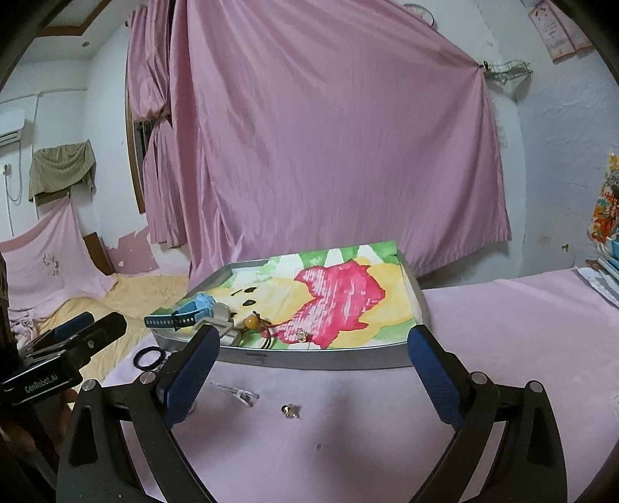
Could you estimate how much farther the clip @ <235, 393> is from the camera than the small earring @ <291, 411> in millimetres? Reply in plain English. 28 millimeters behind.
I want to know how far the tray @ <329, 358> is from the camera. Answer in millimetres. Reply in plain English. I'd say 205 millimeters.
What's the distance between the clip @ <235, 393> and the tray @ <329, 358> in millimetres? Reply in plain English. Approximately 100 millimeters.
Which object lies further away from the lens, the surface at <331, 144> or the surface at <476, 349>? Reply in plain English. Farther: the surface at <331, 144>
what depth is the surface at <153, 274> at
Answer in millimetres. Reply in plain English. The camera is 1637 millimeters from the surface at <153, 274>.
